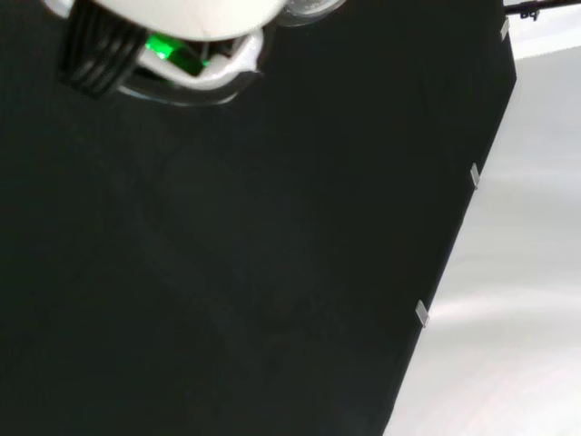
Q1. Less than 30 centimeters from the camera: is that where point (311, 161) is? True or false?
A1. False

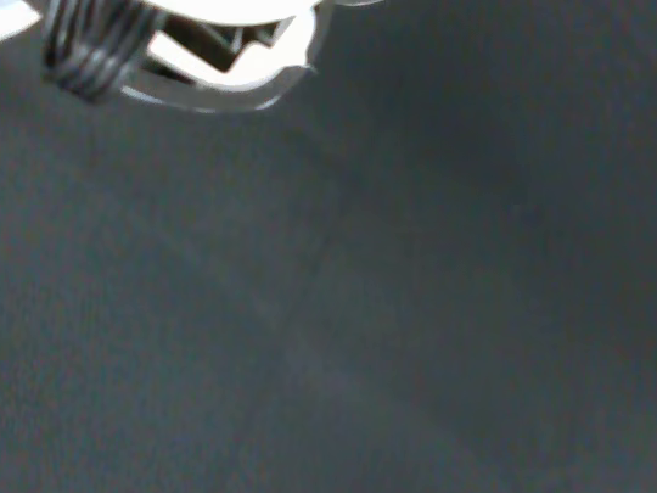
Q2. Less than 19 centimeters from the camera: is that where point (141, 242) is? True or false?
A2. False

